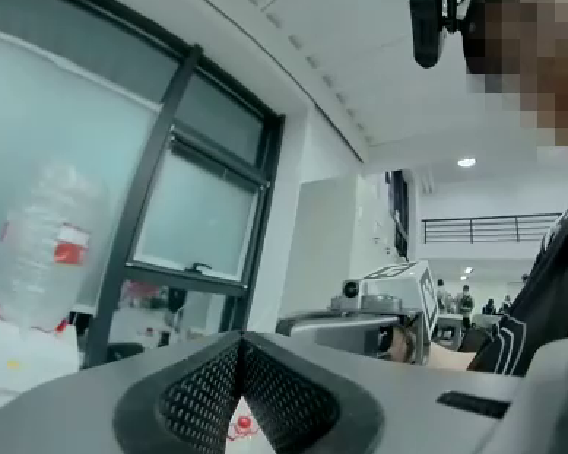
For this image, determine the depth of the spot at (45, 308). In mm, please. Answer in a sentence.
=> The camera sees the spot at (45, 308) at a depth of 336 millimeters.
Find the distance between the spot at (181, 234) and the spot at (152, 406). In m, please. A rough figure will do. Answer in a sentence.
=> The 3D distance between the spot at (181, 234) and the spot at (152, 406) comes to 1.30 meters.
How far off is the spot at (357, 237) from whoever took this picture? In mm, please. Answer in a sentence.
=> The z-distance from the camera to the spot at (357, 237) is 1238 millimeters.
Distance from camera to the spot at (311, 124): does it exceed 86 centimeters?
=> Yep.
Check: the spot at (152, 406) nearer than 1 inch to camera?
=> Nope.
